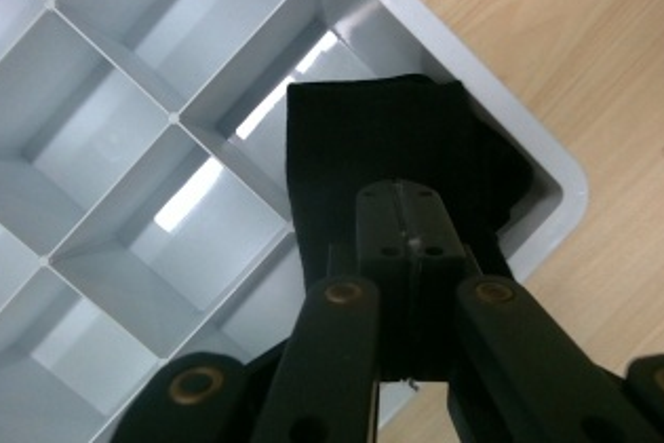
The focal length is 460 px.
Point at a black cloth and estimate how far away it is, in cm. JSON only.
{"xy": [384, 129], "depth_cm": 13.6}
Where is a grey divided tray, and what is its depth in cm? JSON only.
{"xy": [106, 53], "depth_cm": 16.5}
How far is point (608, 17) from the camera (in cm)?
22.6
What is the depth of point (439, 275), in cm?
7.8
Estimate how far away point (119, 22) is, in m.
0.201
